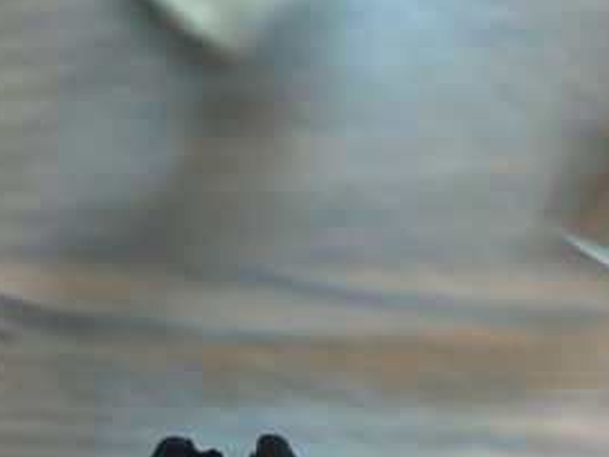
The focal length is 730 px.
What's the range from the camera to the point at (84, 97)? Measure in inches. 6.0 inches
Tell me the distance from the viewpoint to the point at (270, 300). Measure in inches. 6.4 inches
At what distance from the camera does the point at (598, 210) appear? Measure in inches. 6.4 inches
